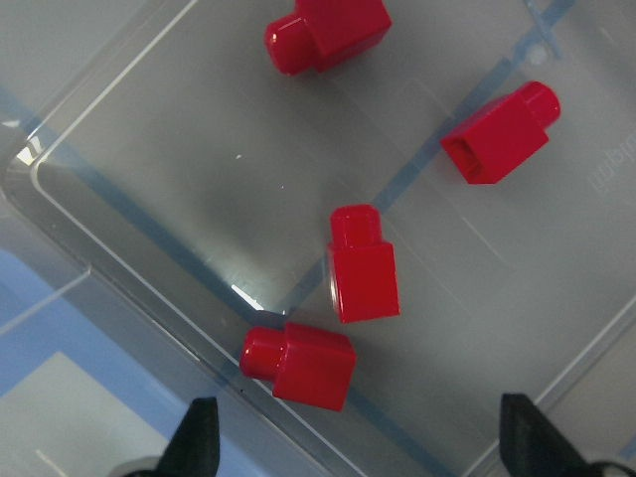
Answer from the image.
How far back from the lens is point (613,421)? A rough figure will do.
~29 centimetres.
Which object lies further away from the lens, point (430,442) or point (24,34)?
Point (430,442).
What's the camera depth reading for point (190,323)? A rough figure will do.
~26 centimetres.
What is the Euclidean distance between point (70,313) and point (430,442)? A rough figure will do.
~22 centimetres.
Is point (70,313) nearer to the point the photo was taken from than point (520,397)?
No.
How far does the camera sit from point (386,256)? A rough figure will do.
~23 centimetres.
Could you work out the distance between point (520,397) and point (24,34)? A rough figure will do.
~27 centimetres.
